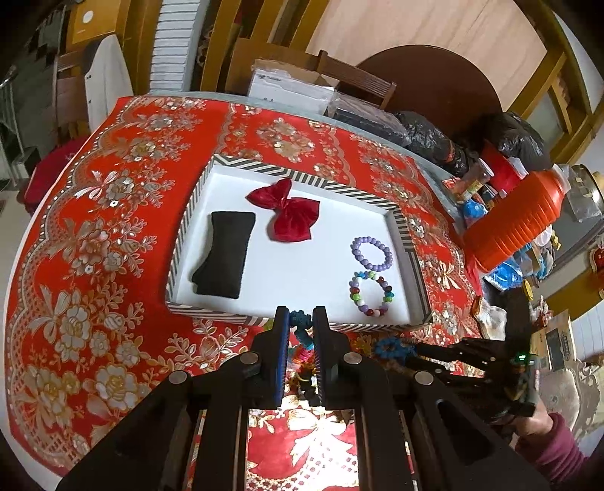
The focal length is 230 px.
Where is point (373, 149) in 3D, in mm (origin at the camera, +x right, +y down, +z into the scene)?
(197, -292, 584)

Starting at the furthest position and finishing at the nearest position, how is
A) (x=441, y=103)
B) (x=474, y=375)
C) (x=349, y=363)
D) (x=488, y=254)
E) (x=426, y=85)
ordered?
(x=441, y=103) → (x=426, y=85) → (x=488, y=254) → (x=474, y=375) → (x=349, y=363)

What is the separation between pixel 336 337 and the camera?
93 mm

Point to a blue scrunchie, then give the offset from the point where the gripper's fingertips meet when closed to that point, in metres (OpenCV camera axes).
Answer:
[392, 347], offset (0.115, 0.084, 0.133)

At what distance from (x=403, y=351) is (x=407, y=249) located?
0.558ft

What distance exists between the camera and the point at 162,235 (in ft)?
0.813

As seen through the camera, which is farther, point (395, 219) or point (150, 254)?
point (395, 219)

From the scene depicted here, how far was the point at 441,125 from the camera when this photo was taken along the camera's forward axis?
1.040 metres

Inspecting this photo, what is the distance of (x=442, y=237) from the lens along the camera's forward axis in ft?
1.560

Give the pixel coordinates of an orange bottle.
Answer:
[517, 223]

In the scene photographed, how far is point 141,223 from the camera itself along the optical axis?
24.4 centimetres

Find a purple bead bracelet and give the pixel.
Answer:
(372, 252)

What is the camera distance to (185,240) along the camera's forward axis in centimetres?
23.9

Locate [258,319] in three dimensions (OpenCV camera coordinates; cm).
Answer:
(-4.1, 6.0, 20.6)

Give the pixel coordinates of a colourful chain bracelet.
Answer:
(302, 340)

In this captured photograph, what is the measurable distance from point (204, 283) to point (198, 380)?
0.160m

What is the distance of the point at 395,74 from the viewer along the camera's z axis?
854 millimetres

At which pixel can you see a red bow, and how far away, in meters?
(288, 213), 0.310 meters

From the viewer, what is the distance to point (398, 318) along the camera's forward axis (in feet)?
0.997

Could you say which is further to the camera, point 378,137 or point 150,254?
point 378,137

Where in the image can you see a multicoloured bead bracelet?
(371, 292)

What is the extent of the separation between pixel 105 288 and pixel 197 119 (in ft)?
1.258

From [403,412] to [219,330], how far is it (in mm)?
199
